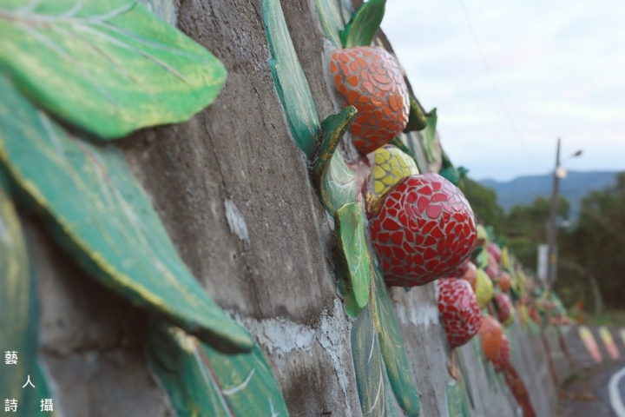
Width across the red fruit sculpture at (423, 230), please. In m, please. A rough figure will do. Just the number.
0.29
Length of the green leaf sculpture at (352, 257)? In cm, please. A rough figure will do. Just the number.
28
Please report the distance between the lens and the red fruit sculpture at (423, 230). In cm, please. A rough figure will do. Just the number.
263
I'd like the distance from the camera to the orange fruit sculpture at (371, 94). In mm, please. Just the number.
2669
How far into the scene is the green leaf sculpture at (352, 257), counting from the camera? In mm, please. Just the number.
2366
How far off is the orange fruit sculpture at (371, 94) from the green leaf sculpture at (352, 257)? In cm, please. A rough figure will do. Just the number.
55
